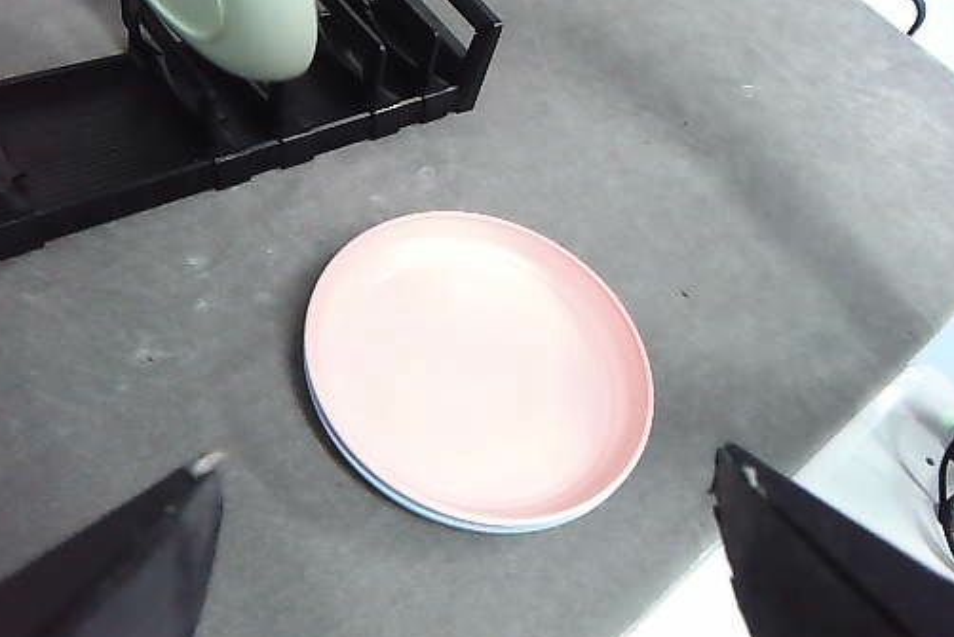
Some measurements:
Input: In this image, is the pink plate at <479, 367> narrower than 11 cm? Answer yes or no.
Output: No.
